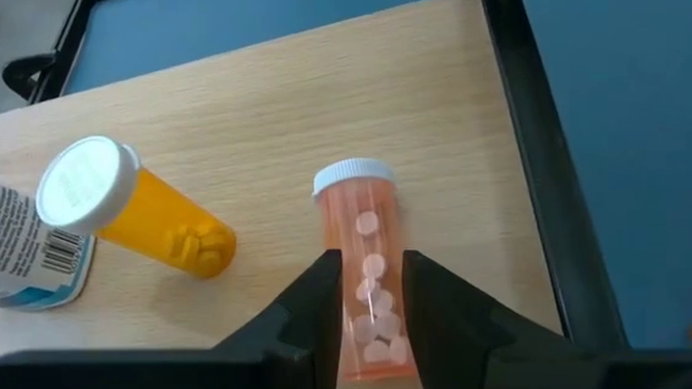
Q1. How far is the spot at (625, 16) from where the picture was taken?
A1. It's about 30.8 cm away.

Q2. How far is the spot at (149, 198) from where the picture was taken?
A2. It's about 10.1 cm away.

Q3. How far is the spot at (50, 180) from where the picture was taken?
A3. It's about 9.3 cm away.

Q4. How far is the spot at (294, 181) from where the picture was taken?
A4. It's about 14.5 cm away.

